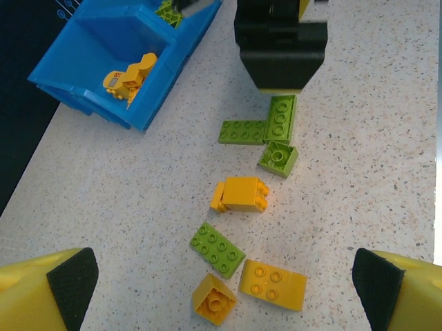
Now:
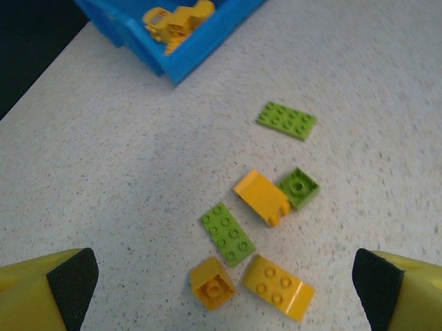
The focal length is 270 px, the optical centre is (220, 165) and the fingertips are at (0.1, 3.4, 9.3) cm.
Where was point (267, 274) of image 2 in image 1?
[257, 274]
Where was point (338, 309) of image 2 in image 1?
[331, 288]
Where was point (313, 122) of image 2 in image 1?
[265, 126]
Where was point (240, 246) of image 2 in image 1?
[229, 256]
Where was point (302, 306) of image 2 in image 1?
[299, 295]
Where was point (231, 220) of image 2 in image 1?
[217, 235]
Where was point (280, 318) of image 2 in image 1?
[283, 312]
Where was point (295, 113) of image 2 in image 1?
[247, 123]
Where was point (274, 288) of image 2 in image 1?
[266, 285]
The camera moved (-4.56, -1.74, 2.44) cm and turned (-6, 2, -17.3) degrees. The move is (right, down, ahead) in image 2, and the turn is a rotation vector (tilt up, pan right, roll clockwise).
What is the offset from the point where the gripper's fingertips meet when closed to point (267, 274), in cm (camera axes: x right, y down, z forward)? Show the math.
Same point in image 1: (257, 274)
Lens distortion: small
Without the rotation = (257, 274) rotated by (6, -2, 17.3) degrees = (218, 247)
Parallax in x = 218 - 267 = -49 px
Pixels from centre = 218 - 220 = -2 px
Depth = (focal length * move right - pixels from centre * move ahead) / parallax = (270 * (-4.56) - (-2) * 2.44) / (-49) = (-1231.2 - (-4.88)) / (-49) = -1226.32 / (-49) = 25.0 cm
Right of the camera ≈ 4.4 cm
Down from the camera ≈ 10.3 cm
Offset = (right, down, depth) - fingertips = (4.4, 10.3, 25.0) - (0.1, 3.4, 9.3) = (4.3, 6.9, 15.7) cm
Between the fingers? no
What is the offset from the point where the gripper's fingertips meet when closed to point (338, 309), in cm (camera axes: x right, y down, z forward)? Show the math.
Same point in image 1: (331, 288)
Lens distortion: small
Without the rotation = (331, 288) rotated by (6, -2, 17.3) degrees = (281, 279)
Parallax in x = 281 - 338 = -57 px
Pixels from centre = 281 - 220 = 61 px
Depth = (focal length * move right - pixels from centre * move ahead) / parallax = (270 * (-4.56) - 61 * 2.44) / (-57) = (-1231.2 - 148.84) / (-57) = -1380.04 / (-57) = 24.2 cm
Right of the camera ≈ 10.6 cm
Down from the camera ≈ 13.2 cm
Offset = (right, down, depth) - fingertips = (10.6, 13.2, 24.2) - (0.1, 3.4, 9.3) = (10.5, 9.8, 14.9) cm
Between the fingers? no
